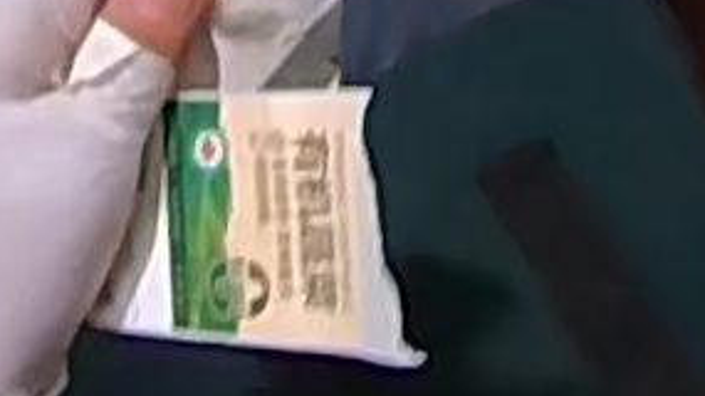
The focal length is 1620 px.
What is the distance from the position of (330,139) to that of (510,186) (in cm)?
22.6

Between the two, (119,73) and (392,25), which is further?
(392,25)

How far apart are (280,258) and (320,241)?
0.47 inches

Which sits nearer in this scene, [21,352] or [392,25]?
[21,352]

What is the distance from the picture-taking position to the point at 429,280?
59.3 centimetres

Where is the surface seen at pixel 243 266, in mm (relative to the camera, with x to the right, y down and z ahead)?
(-25, 16, 375)

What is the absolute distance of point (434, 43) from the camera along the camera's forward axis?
0.603 meters

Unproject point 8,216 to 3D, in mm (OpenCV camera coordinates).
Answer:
(-79, 4, 370)

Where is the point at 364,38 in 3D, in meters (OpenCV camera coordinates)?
(0.005, -0.065, 0.662)

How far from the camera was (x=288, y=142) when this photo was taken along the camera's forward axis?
0.366 metres

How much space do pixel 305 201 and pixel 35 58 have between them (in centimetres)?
7.0

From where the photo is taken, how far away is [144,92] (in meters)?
0.370

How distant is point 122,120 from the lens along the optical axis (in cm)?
36.8

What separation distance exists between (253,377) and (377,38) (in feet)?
0.475

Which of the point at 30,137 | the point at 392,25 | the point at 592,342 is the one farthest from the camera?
the point at 392,25

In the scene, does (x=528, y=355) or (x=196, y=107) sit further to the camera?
(x=528, y=355)

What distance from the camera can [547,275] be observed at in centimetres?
56.8

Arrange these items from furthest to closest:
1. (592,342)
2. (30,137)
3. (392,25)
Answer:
(392,25), (592,342), (30,137)

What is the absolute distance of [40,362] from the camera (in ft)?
1.295

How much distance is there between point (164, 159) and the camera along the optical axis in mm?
384

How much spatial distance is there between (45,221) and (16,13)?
4.8 centimetres

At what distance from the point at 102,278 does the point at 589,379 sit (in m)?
0.223

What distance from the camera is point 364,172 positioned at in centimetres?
35.4
